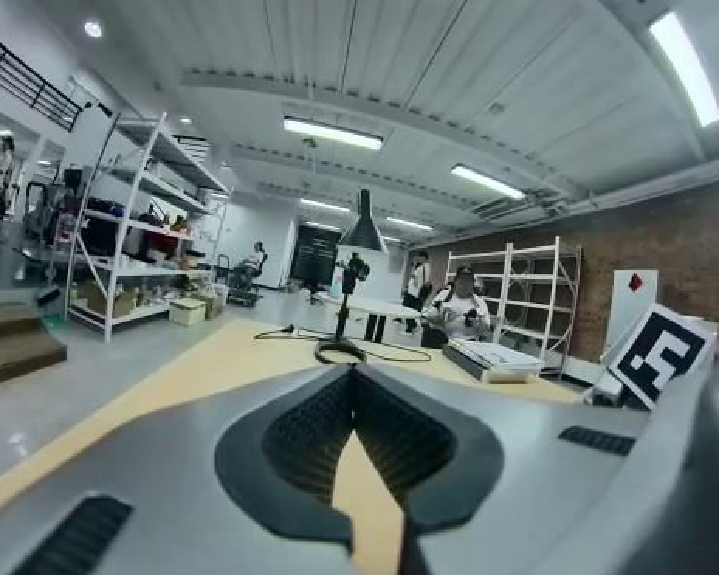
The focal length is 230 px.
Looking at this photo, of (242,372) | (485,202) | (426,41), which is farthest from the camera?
(485,202)

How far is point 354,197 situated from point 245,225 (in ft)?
8.57

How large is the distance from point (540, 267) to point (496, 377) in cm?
428.5

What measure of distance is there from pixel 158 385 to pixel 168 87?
3.64m

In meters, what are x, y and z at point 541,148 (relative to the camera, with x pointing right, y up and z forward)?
(2.363, 1.679, 2.222)

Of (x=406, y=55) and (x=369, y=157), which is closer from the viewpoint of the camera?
(x=406, y=55)

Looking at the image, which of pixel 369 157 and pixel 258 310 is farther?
pixel 258 310

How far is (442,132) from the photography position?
2309mm

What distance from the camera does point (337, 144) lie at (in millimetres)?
3315

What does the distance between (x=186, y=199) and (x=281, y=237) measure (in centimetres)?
286.2

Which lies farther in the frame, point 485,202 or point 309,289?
point 309,289

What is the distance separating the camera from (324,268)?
5544 mm

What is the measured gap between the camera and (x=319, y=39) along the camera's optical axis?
4.467 feet

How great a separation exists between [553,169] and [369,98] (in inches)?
111.10

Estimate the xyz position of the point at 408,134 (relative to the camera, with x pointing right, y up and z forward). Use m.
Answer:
(0.679, 2.036, 2.687)

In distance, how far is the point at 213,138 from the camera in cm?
296.4

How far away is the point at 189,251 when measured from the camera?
2.91m

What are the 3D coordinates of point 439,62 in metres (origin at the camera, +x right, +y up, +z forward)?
(0.747, 1.967, 1.456)

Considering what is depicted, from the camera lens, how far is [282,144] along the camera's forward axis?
3.46 m

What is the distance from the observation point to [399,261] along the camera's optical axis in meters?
5.57

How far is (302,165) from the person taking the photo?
13.014 ft

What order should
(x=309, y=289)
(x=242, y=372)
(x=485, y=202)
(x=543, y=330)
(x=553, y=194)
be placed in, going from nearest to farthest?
(x=242, y=372) → (x=553, y=194) → (x=543, y=330) → (x=485, y=202) → (x=309, y=289)

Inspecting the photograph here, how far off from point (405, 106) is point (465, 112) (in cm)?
69.5
